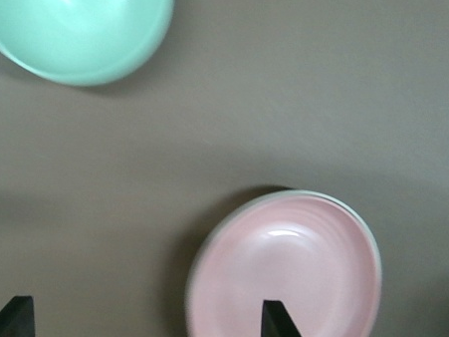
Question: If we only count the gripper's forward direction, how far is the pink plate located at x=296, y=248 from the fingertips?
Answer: 0.193 m

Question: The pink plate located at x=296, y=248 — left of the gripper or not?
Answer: nope

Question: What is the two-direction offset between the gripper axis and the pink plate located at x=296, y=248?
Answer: right 0.125 m and down 0.024 m

